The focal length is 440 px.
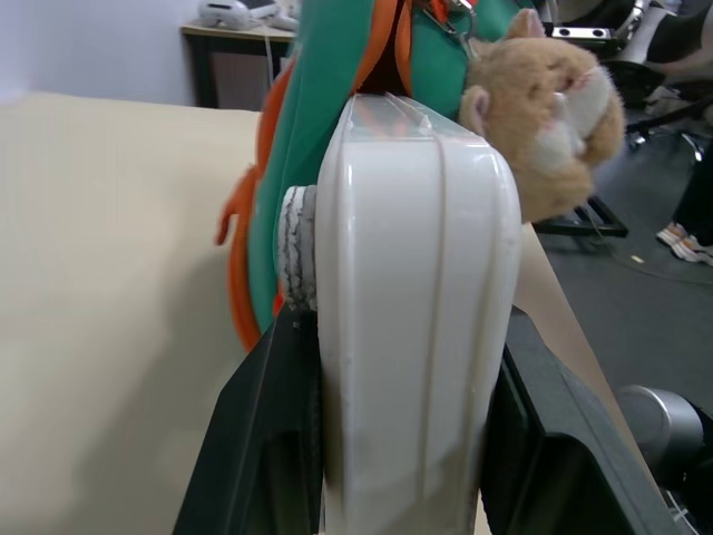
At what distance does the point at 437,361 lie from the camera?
0.060 metres

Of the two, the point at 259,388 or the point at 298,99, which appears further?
the point at 298,99

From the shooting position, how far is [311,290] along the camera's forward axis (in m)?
0.070

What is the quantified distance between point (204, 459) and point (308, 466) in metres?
0.013

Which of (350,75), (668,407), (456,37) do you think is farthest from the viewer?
(668,407)

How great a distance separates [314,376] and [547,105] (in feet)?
0.452

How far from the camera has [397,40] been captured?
12.9 centimetres

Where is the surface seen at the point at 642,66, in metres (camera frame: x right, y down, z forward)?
(0.189, -0.135, 0.286)

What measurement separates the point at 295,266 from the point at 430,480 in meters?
0.038

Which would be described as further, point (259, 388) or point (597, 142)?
point (597, 142)

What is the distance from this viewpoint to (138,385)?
0.864 ft

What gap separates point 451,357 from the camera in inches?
2.36

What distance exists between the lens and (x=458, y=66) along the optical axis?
5.81 inches

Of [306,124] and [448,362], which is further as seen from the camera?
[306,124]

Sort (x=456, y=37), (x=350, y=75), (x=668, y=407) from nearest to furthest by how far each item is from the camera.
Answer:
(x=350, y=75) < (x=456, y=37) < (x=668, y=407)

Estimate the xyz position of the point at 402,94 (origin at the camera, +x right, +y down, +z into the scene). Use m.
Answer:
(0.014, -0.053, 0.133)

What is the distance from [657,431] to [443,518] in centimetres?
40.2

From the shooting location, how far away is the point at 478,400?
6.2 cm

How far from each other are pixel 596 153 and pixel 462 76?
0.190 feet

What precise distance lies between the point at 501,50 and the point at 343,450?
0.500 ft

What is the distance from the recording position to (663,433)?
0.371 metres

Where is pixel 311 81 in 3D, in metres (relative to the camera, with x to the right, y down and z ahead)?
(-0.011, -0.045, 0.106)

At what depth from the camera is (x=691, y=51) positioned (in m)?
0.286
